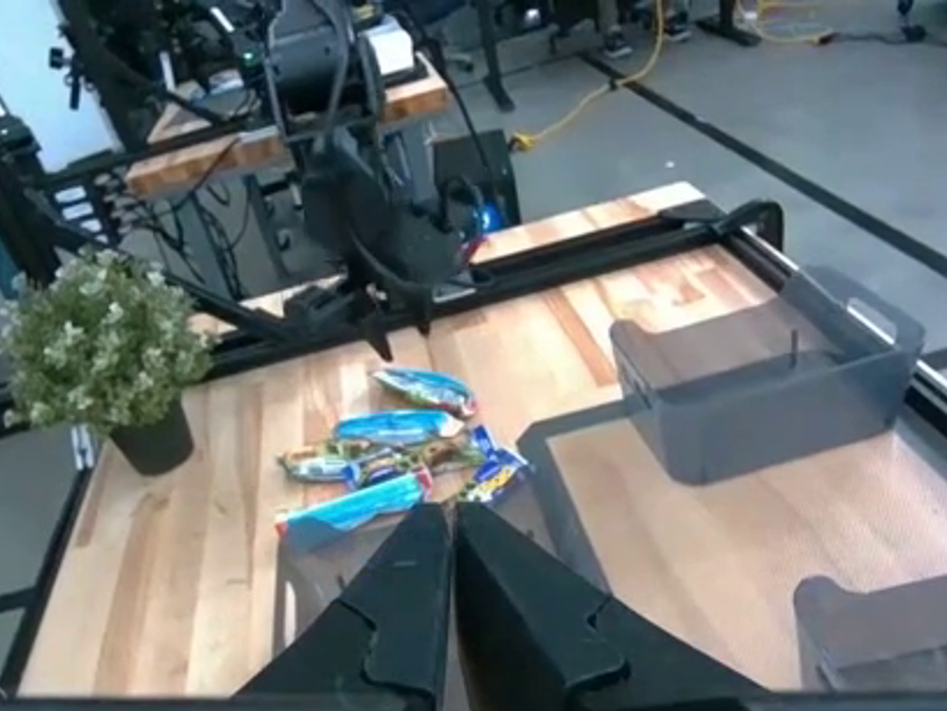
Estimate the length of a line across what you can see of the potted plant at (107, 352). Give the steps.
Actual size ≈ 17.0 cm
Edges: (4, 310), (187, 385)
Size in pixels = √((187 - 4)² + (385 - 310)²) = 198 px
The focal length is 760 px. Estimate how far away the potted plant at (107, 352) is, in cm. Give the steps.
Distance from the camera = focal length × actual size / size in pixels = 760 × 17.0 / 198 = 65.3 cm
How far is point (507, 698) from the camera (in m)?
0.08
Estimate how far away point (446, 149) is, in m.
2.35
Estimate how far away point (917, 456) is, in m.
0.54
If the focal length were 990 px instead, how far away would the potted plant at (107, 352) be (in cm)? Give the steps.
Distance from the camera = focal length × actual size / size in pixels = 990 × 17.0 / 198 = 85.0 cm
